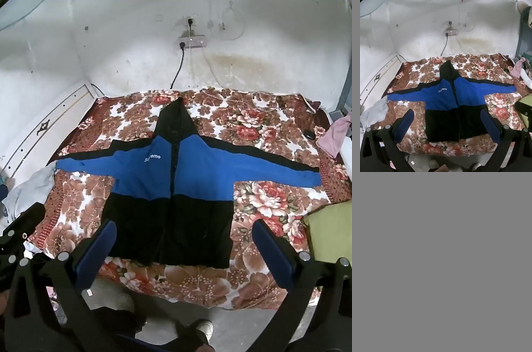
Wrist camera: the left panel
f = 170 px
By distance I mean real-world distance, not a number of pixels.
### How much is the distance from the spot at 80,108 to the spot at 246,213?
1420 millimeters

### Say whether the spot at 283,195 is located less than 1000 millimeters from the camera that shot this.
yes

### Find the depth of the spot at 316,150.
724 millimeters

### Is the spot at 67,204 less than 440 millimeters away from where the picture was taken?
no

### whats closer to the camera the spot at 223,248 or the spot at 140,36
the spot at 223,248

### How far does the spot at 80,108 lie from the point of view of this shot?
1160 millimeters

### Depth reading at the spot at 246,213?
579 millimeters

### Distance between the spot at 283,195 and the spot at 316,150 please
468 millimeters

